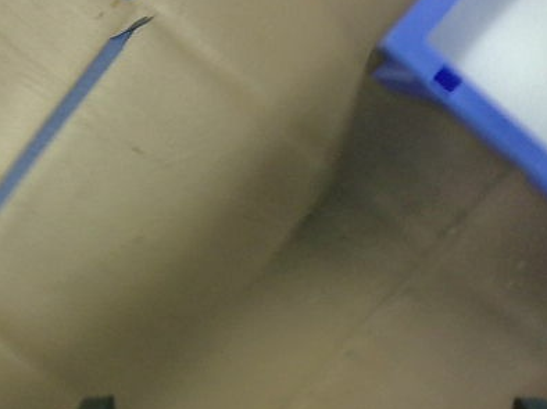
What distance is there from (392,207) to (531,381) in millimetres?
143

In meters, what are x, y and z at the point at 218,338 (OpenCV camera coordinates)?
(-0.034, 0.083, 0.394)

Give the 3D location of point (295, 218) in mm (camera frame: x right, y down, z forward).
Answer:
(13, 8, 380)

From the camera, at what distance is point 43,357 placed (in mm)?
393

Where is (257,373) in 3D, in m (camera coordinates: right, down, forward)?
(-0.010, 0.105, 0.399)

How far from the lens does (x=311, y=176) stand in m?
0.375

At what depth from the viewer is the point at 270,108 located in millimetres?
367

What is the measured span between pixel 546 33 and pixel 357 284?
0.579ft

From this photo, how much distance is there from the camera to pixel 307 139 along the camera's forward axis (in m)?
0.371

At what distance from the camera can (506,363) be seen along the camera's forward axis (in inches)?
15.84

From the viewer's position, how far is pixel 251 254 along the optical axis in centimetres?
38.4

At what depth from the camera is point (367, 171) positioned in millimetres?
376

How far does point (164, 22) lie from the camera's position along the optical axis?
35.6 cm

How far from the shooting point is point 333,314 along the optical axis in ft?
1.289

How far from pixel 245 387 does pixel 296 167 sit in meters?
0.142
